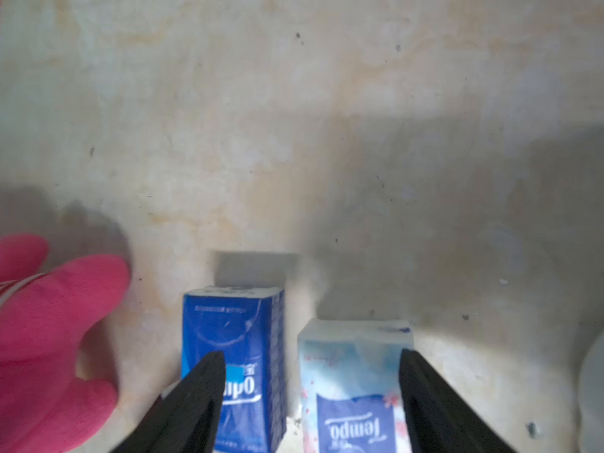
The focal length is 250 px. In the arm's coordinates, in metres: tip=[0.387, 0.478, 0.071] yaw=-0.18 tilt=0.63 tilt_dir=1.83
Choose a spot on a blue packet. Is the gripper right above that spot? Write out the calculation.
Blue packet: pixel (232, 333)
Spot straight below the gripper: (314, 349)
Offset right in the picture ≈ -0.042 m
Offset up in the picture ≈ 0.002 m
Picture right, in the arm's axes = (cos(yaw), sin(yaw)) = (cos(-0.18), sin(-0.18)) = (0.984, -0.179)
Picture up, in the arm's axes = (-sin(yaw), cos(yaw)) = (0.179, 0.984)
Move = offset right × picture right + offset up × picture up = -0.042 × (0.984, -0.179) + 0.002 × (0.179, 0.984) = (-0.041, 0.009) m
New position = tip + move = (0.387, 0.478) + (-0.041, 0.009) = (0.346, 0.487) m
Distance to move = √((-0.041)² + 0.009²) = 0.042 m
Lined up (within 0.02 m)? 0.042 ≥ 0.02, so no
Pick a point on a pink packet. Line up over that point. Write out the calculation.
Pink packet: pixel (355, 364)
Spot straight below the gripper: (314, 349)
Offset right in the picture ≈ 0.018 m
Offset up in the picture ≈ -0.004 m
Picture right, in the arm's axes = (cos(yaw), sin(yaw)) = (cos(-0.18), sin(-0.18)) = (0.984, -0.179)
Picture up, in the arm's axes = (-sin(yaw), cos(yaw)) = (0.179, 0.984)
Move = offset right × picture right + offset up × picture up = 0.018 × (0.984, -0.179) + (-0.004) × (0.179, 0.984) = (0.017, -0.007) m
New position = tip + move = (0.387, 0.478) + (0.017, -0.007) = (0.404, 0.471) m
Distance to move = √(0.017² + (-0.007)²) = 0.018 m
Lined up to begin with (within 0.02 m)? 0.018 < 0.02, so yes
